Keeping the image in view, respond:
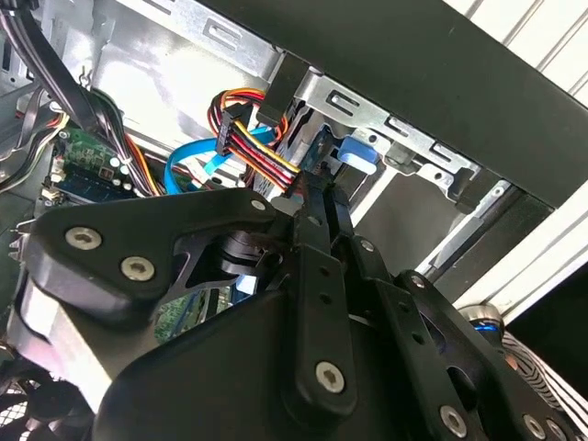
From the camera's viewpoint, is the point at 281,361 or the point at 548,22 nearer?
the point at 281,361

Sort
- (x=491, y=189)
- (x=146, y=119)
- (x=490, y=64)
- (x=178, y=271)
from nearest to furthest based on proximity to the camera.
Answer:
(x=178, y=271) < (x=490, y=64) < (x=491, y=189) < (x=146, y=119)

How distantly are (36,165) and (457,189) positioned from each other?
328 millimetres

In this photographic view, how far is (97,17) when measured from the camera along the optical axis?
0.687ft

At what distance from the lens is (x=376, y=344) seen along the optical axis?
0.09 meters

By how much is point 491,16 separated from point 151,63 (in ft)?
0.86

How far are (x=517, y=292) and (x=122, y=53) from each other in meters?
0.48

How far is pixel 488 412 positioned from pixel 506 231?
97 millimetres

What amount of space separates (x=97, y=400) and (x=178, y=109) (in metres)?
0.27

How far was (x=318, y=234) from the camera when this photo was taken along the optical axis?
0.11m

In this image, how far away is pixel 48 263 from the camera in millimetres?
64

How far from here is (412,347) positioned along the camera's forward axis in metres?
0.08

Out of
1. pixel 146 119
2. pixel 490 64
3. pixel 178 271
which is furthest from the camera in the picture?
pixel 146 119

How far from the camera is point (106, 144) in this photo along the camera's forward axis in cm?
23.7

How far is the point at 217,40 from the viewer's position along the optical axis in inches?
4.66

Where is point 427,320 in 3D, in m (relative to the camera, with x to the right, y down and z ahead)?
(0.040, 0.030, 0.108)

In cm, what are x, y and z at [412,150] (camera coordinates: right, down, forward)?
(4.8, -2.7, 14.3)

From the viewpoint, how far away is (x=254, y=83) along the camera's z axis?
0.29 metres

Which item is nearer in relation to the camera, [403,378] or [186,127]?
[403,378]

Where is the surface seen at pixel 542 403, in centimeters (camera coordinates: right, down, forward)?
(6.0, 4.4, 8.6)

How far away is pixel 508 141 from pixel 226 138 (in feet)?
0.36

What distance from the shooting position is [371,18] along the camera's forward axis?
0.369 ft

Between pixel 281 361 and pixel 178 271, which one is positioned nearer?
pixel 281 361
